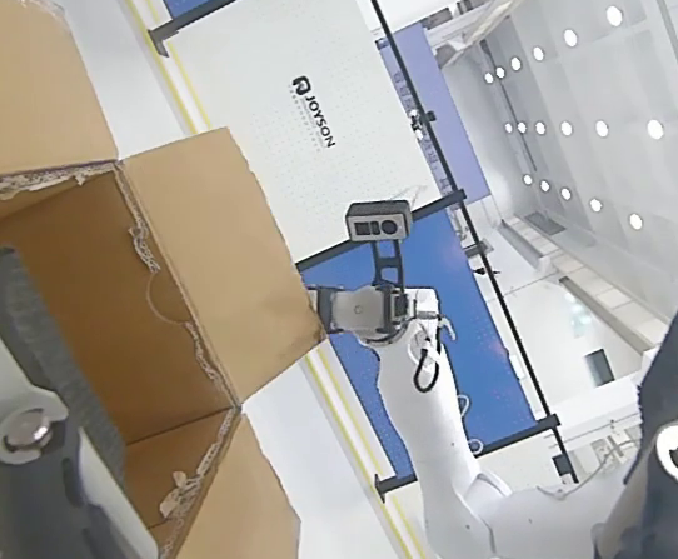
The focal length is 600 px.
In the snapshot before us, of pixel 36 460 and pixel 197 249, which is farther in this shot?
pixel 197 249

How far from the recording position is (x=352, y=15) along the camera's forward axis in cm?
299.9

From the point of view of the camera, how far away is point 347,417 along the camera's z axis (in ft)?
11.730

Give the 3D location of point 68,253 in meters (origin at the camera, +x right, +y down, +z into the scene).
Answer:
(-0.217, -0.021, 0.489)

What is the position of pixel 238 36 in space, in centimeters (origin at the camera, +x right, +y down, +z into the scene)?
(-52.4, -126.1, 309.6)

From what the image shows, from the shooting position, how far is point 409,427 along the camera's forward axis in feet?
2.394

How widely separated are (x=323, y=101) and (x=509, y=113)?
467.7cm

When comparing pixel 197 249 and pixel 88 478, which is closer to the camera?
pixel 88 478

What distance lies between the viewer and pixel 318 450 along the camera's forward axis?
3.105 metres

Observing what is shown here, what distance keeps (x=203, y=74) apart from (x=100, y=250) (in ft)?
9.651

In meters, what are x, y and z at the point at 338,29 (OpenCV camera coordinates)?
(-0.004, -1.279, 3.022)

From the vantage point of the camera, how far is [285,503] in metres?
0.521

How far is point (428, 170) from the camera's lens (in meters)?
3.176

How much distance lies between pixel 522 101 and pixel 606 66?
1.037m

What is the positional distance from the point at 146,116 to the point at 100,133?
2.449 m

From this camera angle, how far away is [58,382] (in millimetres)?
100

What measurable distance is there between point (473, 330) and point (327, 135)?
1.346m

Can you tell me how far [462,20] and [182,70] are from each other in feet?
15.041

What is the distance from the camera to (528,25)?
22.748ft

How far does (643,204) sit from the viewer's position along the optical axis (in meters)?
6.725
